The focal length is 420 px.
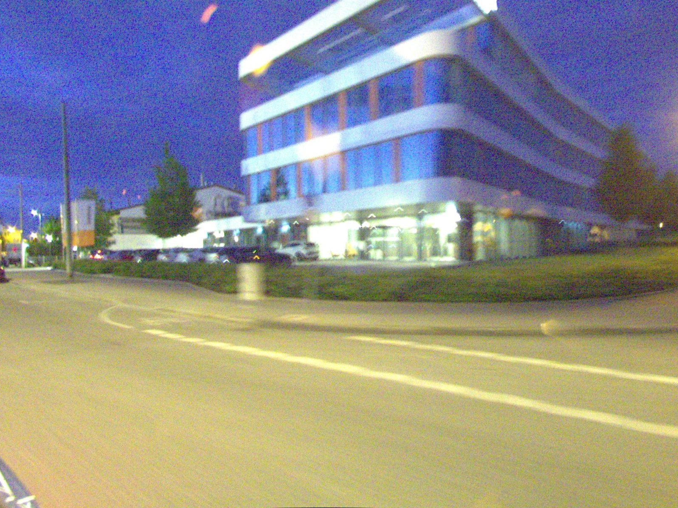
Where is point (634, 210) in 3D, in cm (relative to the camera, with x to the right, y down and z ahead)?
(1837, -266, 2682)

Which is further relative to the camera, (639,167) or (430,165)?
(639,167)

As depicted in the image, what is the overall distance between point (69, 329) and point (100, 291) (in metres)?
12.4

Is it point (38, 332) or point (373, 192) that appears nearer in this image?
point (38, 332)

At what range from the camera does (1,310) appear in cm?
1420

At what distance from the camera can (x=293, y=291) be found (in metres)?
12.4

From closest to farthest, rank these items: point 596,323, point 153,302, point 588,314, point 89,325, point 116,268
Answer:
point 596,323
point 588,314
point 89,325
point 153,302
point 116,268

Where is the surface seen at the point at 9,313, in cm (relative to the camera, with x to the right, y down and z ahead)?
(-1060, 186, 1332)

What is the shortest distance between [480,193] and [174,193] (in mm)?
21829

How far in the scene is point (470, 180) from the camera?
22.6 meters

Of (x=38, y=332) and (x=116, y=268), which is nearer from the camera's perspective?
(x=38, y=332)

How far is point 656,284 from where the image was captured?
11.1 metres

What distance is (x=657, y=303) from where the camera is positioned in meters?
9.67

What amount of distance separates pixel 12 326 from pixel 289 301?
22.9ft

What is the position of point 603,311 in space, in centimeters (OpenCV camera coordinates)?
(546, 116, 891)

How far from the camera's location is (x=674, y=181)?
43.8m

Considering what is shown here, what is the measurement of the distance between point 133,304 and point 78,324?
4.43 metres

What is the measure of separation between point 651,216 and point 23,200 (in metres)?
65.1

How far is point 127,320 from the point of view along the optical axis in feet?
37.4

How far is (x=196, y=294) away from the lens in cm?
1704

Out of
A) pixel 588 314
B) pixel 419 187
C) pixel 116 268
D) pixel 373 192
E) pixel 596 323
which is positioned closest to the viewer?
pixel 596 323

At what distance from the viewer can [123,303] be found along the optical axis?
14.9 m

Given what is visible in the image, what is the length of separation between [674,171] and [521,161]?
26.1m
